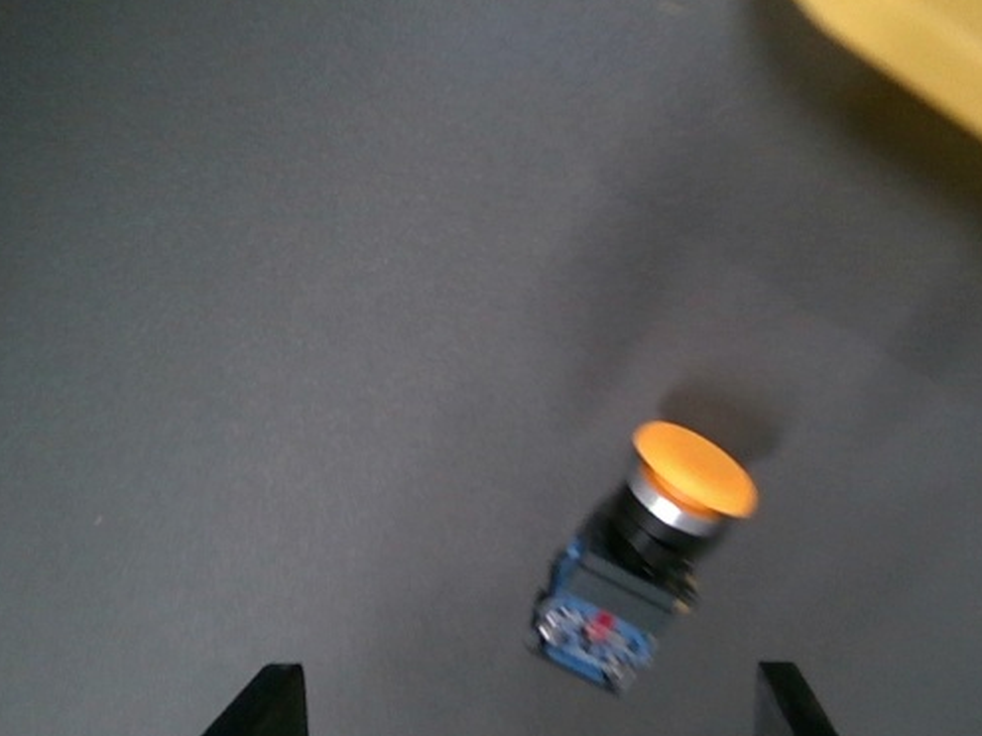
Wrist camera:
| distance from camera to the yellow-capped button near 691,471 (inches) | 8 |
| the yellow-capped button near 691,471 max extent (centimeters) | 4 |
